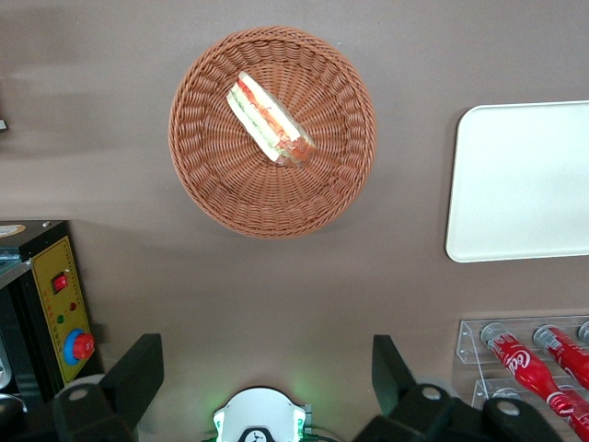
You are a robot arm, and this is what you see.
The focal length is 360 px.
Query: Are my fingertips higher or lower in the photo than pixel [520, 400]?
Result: In the photo, the fingertips appear higher than pixel [520, 400].
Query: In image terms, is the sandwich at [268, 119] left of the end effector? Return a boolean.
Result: true
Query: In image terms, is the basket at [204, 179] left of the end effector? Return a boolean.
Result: true
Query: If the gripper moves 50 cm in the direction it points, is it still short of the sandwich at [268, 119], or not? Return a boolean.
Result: false
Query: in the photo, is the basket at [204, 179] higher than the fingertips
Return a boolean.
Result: True.
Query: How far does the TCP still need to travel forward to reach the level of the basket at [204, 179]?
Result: Around 39.8 cm to go.
